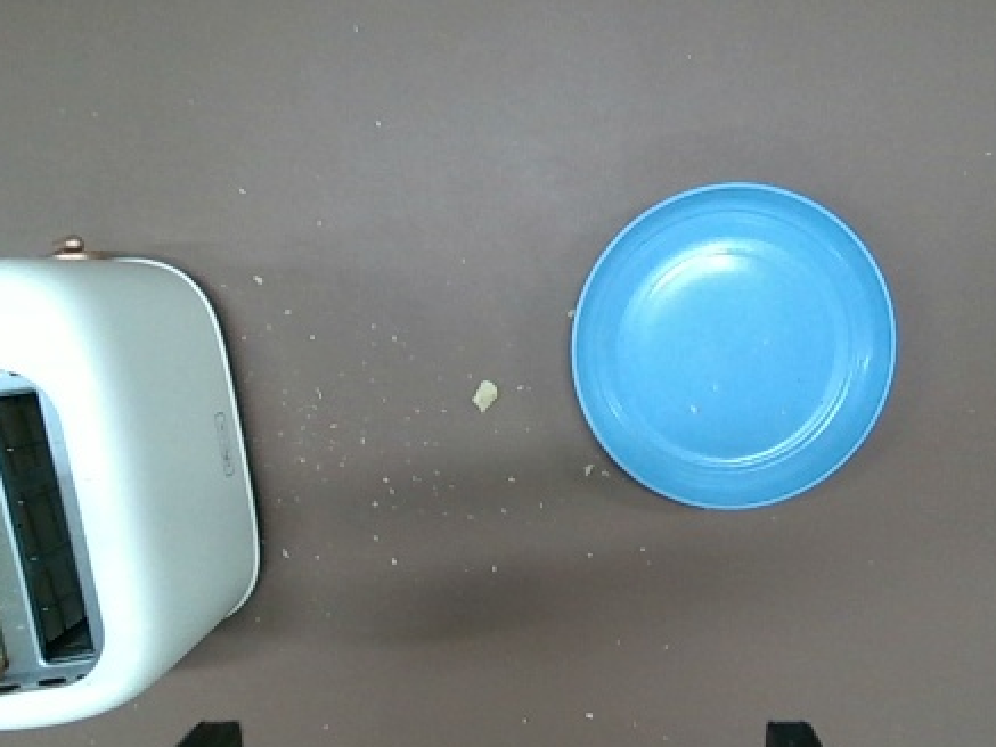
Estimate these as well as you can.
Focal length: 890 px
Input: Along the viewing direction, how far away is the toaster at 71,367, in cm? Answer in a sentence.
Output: The estimated depth of the toaster at 71,367 from the camera is 39.4 centimetres.
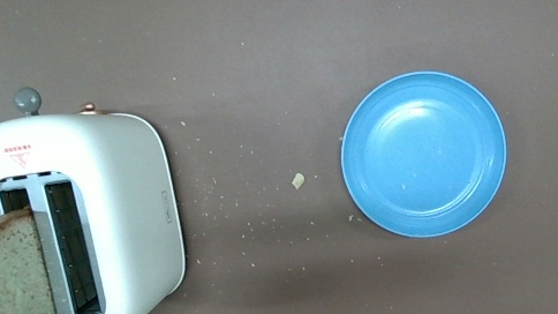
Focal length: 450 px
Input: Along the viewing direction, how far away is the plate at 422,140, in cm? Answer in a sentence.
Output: The estimated depth of the plate at 422,140 from the camera is 54.5 centimetres.
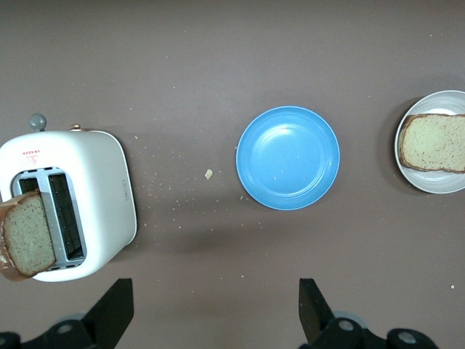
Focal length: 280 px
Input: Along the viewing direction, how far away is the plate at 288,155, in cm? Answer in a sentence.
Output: The estimated depth of the plate at 288,155 from the camera is 54.8 centimetres.
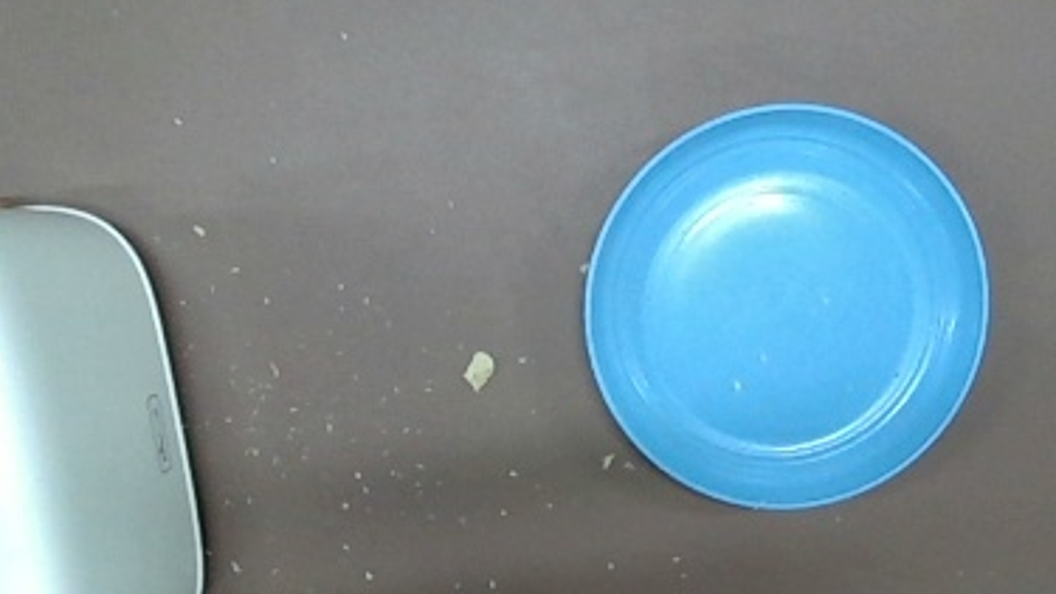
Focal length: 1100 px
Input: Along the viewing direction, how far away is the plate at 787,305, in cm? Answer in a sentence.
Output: The estimated depth of the plate at 787,305 from the camera is 54.7 centimetres.
